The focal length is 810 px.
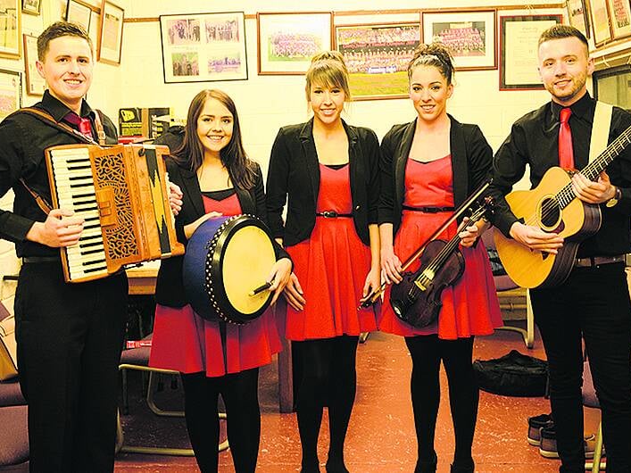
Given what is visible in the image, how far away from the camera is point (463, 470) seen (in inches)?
116

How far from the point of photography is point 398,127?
10.1 ft

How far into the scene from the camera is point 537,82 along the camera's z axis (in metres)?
5.85

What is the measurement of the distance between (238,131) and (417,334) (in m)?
0.95

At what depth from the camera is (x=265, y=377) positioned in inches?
188

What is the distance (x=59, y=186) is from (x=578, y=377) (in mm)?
1775

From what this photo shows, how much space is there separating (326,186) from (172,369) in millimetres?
836

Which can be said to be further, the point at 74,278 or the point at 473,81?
the point at 473,81

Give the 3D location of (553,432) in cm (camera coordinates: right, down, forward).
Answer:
(100, 82, 340)

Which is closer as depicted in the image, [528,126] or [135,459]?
[528,126]

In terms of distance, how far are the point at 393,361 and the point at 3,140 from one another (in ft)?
10.5

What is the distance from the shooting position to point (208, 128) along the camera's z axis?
8.97 feet

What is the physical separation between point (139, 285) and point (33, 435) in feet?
4.66

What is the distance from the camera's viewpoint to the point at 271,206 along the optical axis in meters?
2.97

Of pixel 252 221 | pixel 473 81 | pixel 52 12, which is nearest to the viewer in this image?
pixel 252 221

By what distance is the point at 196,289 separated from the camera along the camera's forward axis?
2.59 metres

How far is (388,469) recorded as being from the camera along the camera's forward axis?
331cm

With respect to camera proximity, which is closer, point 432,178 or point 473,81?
point 432,178

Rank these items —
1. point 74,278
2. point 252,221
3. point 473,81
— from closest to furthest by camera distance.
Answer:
point 74,278, point 252,221, point 473,81

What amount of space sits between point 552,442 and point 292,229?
147 centimetres

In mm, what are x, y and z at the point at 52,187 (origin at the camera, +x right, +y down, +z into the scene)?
(-723, -134, 2228)

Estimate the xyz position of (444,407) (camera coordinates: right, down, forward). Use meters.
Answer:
(0.64, 0.85, 4.05)

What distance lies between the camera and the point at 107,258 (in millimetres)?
2331
